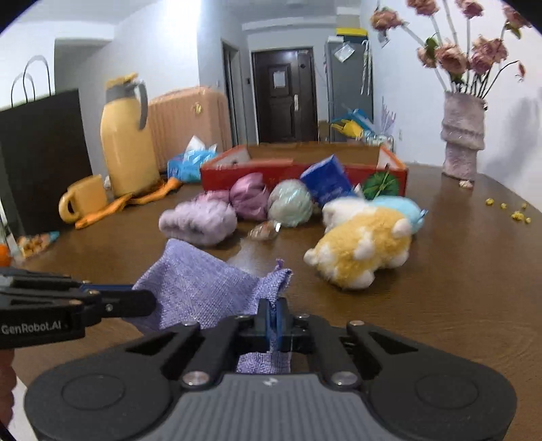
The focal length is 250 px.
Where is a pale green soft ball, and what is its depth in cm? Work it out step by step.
Position in the image: (290, 201)
Endpoints: (268, 203), (312, 203)
Apparent span = 312 - 268 = 44 px
True span ≈ 5.8 cm
Distance = focal length * true span / apparent span = 250 * 5.8 / 44 = 33.0 cm
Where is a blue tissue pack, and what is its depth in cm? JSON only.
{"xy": [326, 181], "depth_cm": 30.7}
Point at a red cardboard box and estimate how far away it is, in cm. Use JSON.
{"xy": [288, 166], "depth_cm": 34.3}
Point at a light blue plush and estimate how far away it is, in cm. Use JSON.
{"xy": [407, 207], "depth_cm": 28.1}
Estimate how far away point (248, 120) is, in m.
4.105
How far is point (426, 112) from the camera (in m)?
1.120
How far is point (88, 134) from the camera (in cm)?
281.5
